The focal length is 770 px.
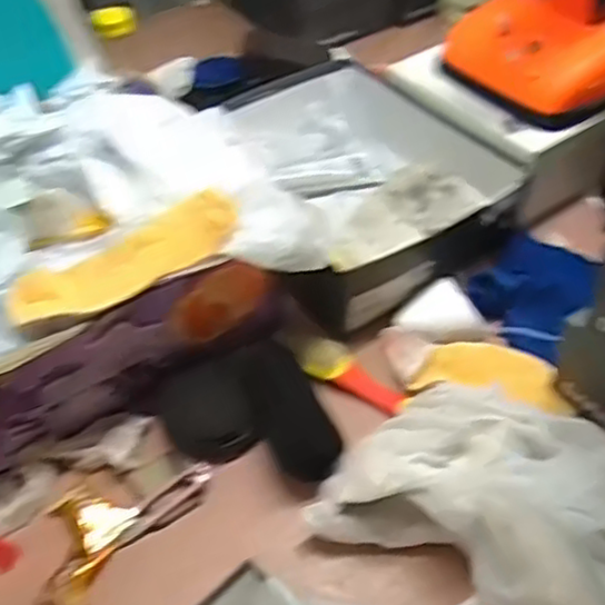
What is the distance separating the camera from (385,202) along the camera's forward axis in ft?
2.740

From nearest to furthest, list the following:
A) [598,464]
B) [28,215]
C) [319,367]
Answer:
[598,464]
[28,215]
[319,367]

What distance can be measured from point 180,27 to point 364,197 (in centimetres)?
60.3

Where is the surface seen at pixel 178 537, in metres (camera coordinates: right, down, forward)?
(-0.102, 0.193, 0.636)

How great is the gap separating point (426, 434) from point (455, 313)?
0.180 m

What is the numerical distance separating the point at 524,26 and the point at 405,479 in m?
0.501

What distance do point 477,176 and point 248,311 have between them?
31.8 cm

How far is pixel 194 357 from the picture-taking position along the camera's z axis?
0.745 metres

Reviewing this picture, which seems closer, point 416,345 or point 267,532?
point 267,532

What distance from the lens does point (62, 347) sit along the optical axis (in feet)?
1.992

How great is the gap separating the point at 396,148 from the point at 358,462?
44.4cm

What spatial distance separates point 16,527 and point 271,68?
2.104 ft

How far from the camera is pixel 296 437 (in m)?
0.660

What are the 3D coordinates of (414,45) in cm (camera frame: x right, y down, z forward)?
(16.4, -37.9, 112.9)

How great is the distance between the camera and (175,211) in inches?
26.31

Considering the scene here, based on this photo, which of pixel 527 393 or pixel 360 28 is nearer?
pixel 527 393

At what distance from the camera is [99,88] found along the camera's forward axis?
805mm

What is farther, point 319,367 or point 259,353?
point 319,367

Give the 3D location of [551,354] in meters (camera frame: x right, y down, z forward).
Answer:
(0.234, 0.048, 0.738)

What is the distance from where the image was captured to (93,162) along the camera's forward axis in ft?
2.272

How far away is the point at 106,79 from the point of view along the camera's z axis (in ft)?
2.640

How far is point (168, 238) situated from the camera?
66.5 cm

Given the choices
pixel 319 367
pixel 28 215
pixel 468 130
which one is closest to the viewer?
pixel 28 215
